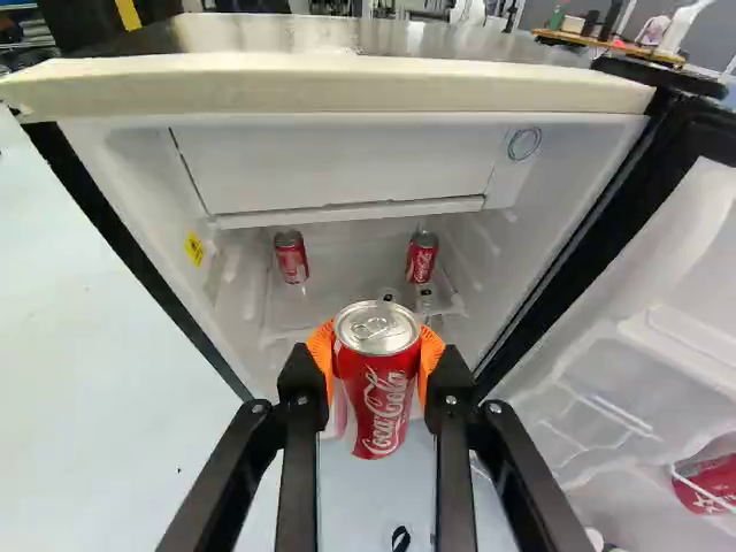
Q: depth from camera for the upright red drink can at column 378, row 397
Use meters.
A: roughly 0.160 meters
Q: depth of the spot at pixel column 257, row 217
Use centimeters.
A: roughly 31.9 centimeters
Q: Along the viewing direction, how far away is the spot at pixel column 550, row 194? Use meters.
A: roughly 0.322 meters
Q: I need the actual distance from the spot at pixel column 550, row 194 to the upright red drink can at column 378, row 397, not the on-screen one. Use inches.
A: roughly 12.2 inches
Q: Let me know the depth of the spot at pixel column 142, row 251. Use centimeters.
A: roughly 23.0 centimeters
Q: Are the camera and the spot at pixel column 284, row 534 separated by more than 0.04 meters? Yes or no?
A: yes
